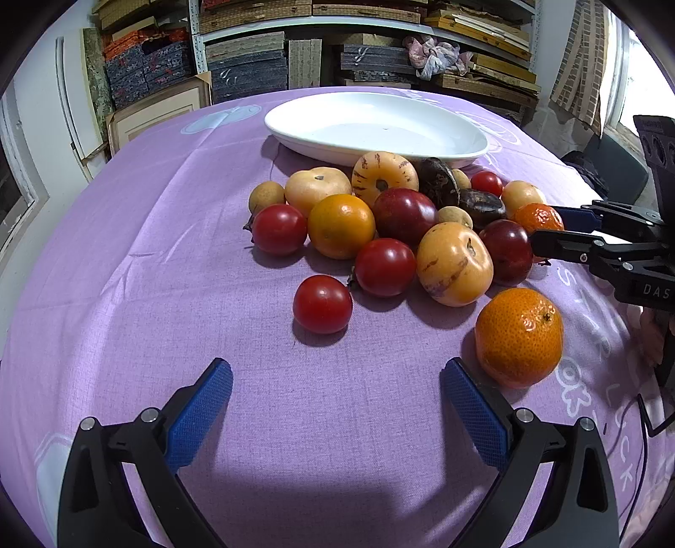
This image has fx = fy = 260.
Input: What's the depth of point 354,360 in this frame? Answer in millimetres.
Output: 120 millimetres
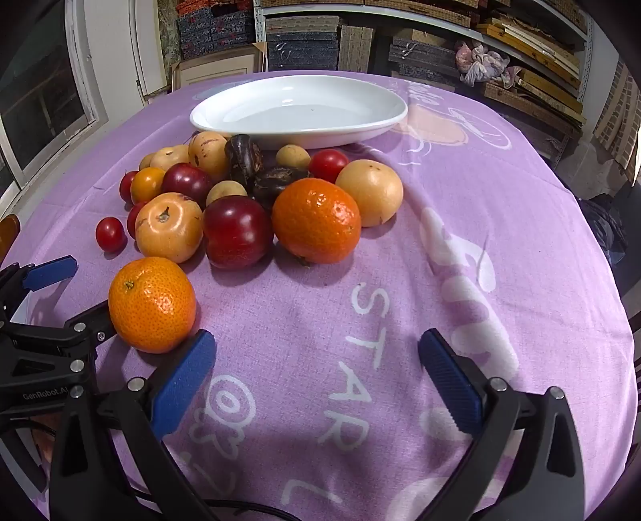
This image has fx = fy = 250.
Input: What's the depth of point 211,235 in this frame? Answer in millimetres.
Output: 115 millimetres
